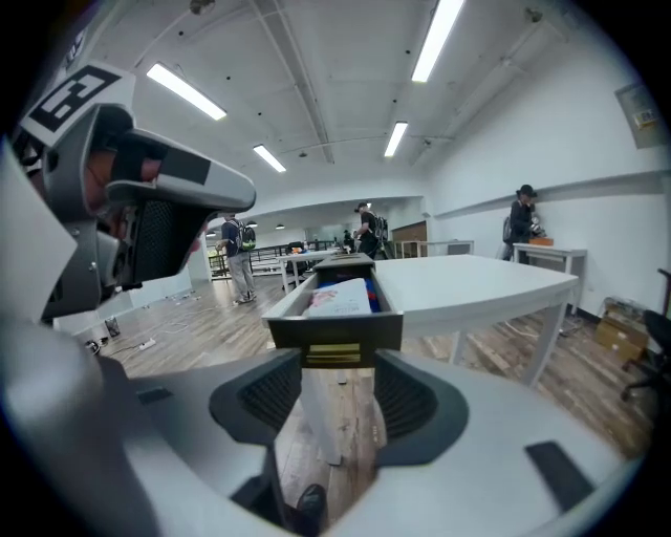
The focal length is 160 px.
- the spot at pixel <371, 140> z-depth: 310.4 centimetres
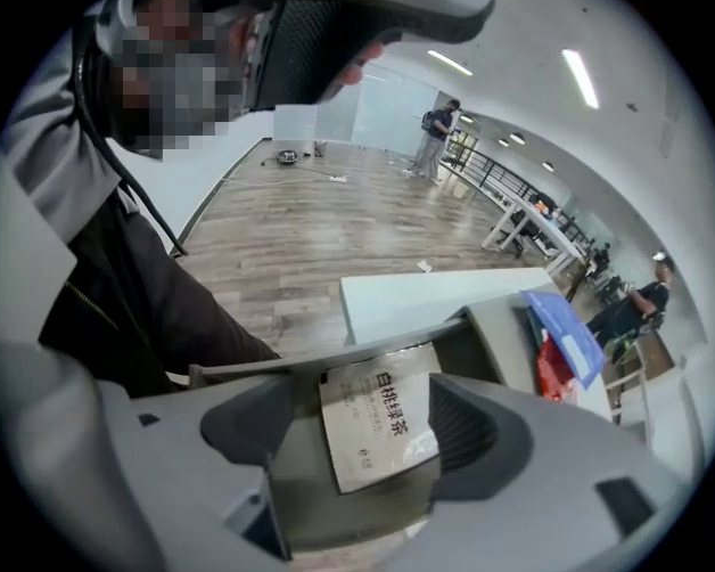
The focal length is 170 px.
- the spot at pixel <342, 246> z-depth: 134.9 centimetres
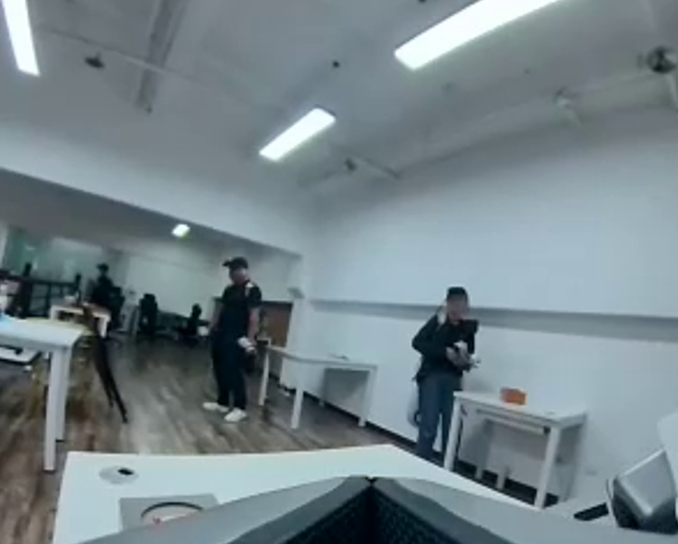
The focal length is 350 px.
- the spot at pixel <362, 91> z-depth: 320.3 centimetres
